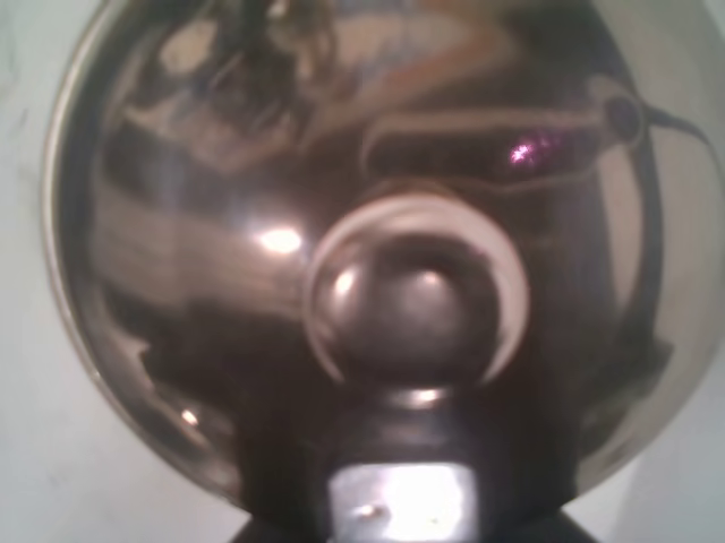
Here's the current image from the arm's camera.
camera proximity point (190, 523) vs point (10, 131): Point (10, 131)
point (168, 505) z distance from camera: 31.4 cm
3D dist point (190, 523) to point (167, 479): 3.9 cm
range point (34, 329) to point (24, 467): 6.5 cm
point (24, 467) depth value: 25.7 cm
